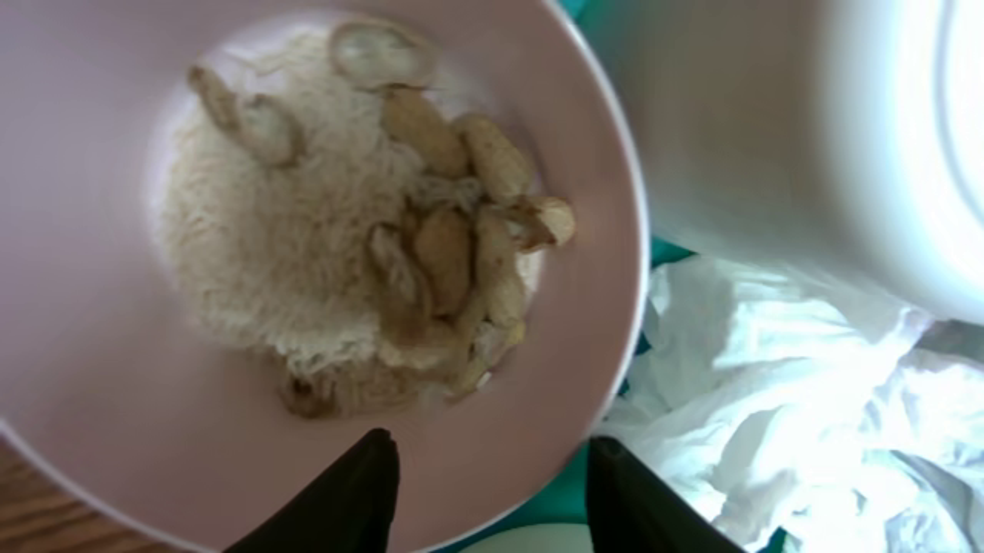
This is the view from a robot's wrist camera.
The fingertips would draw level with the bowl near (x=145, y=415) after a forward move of 0.5 in.
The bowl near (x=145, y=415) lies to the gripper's left.
